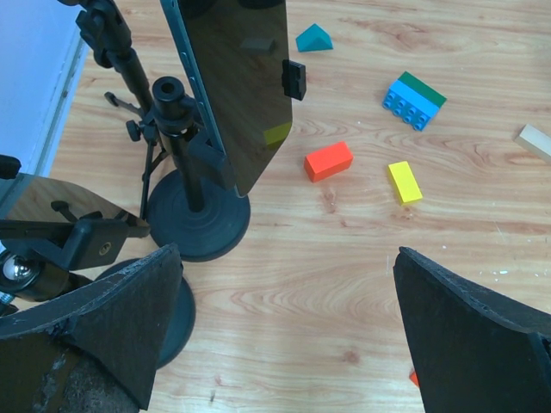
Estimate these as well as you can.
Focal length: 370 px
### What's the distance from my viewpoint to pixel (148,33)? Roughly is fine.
20 in

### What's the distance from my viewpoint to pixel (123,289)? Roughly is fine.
4 in

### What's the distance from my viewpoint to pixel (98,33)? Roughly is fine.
10 in

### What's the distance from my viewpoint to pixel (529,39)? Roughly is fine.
21 in

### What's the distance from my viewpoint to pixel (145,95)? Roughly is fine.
13 in

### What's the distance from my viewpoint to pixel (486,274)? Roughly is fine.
16 in

